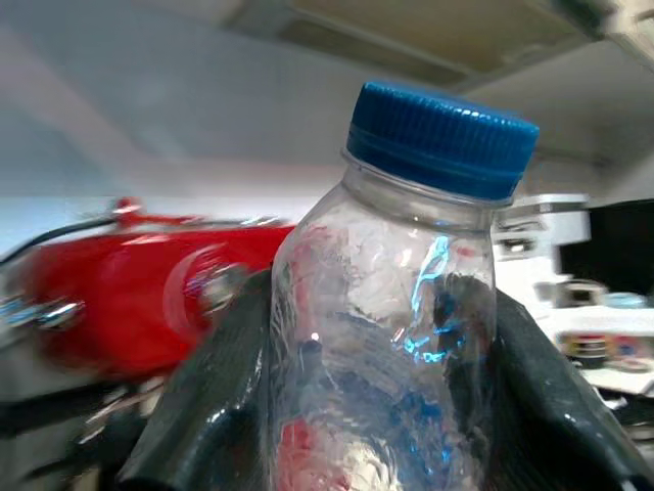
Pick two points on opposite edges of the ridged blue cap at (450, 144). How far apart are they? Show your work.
True span ≈ 2.8 cm
Edges: (352, 117), (525, 166)
Apparent span = √((525 - 352)² + (166 - 117)²) = 180 px
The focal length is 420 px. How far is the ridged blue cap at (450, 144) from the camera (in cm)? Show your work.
Depth = focal length × true span / apparent span = 420 × 2.8 / 180 = 6.5 cm
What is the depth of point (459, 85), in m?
0.879
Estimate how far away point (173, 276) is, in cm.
28.7
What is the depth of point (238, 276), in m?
0.307
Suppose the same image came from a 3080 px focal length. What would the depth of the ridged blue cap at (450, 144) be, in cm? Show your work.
Depth = focal length × true span / apparent span = 3080 × 2.8 / 180 = 47.9 cm
